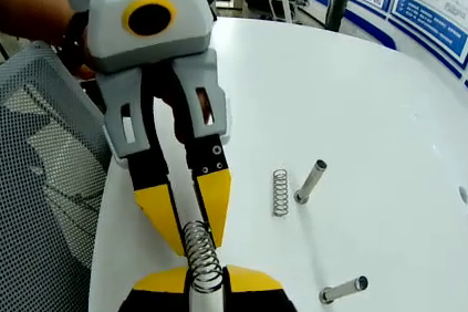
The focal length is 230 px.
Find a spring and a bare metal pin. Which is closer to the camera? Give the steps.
Spring: pixel (207, 271), depth: about 11.5 cm
Bare metal pin: pixel (320, 166), depth: about 19.2 cm
Depths: 11.5 < 19.2
Answer: spring
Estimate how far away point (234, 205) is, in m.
0.233
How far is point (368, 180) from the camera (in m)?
0.254
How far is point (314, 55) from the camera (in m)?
0.491
